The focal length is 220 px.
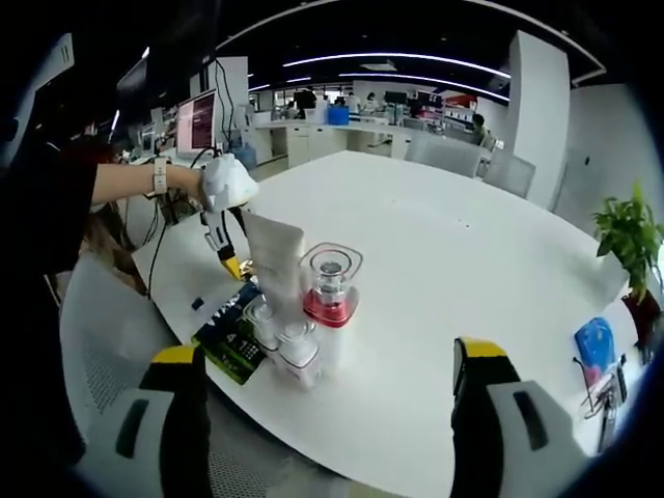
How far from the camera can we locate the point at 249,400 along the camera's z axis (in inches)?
7.63

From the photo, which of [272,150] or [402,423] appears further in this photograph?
[272,150]

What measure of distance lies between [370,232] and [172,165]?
40.9 cm

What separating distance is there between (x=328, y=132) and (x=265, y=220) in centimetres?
276.5

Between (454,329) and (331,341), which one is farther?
(454,329)

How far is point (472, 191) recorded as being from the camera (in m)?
0.73

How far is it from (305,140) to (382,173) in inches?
91.18

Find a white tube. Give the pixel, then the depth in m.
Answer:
(277, 260), 0.158 m

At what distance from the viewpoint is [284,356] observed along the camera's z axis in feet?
0.55

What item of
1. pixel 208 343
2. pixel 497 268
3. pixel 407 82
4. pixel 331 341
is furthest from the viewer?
pixel 407 82

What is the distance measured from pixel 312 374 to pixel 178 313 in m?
0.25

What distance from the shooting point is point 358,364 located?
23.8cm

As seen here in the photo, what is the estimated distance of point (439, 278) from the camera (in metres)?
0.36

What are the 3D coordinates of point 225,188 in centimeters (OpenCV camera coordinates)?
(-13.7, -7.9, 25.6)

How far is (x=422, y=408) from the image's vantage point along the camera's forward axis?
18.3 cm

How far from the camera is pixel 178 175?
0.27m

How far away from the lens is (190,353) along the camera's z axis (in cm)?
7.8

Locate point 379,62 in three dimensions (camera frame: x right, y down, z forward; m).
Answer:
(1.187, -4.506, 3.786)
